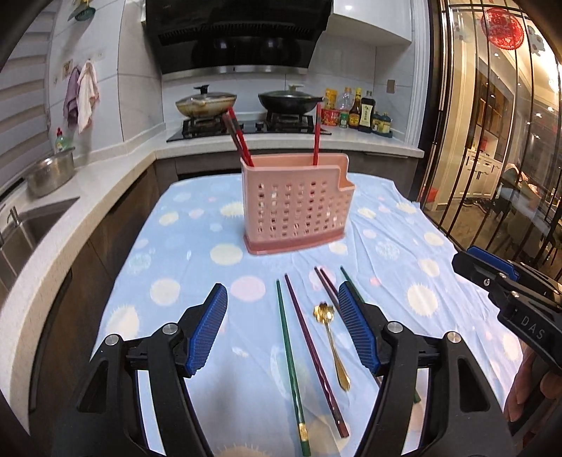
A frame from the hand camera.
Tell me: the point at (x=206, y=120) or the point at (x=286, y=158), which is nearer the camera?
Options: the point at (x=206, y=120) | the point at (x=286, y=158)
the point at (x=286, y=158)
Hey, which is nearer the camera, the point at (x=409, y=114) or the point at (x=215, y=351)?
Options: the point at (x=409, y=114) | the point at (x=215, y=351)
the point at (x=215, y=351)
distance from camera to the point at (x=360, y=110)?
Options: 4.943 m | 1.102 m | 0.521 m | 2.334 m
1.102 m
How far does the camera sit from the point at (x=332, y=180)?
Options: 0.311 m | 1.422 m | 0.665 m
0.311 m
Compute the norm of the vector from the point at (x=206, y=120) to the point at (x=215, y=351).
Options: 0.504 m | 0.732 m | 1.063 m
1.063 m
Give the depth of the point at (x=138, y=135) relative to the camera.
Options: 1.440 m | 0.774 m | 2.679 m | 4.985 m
0.774 m
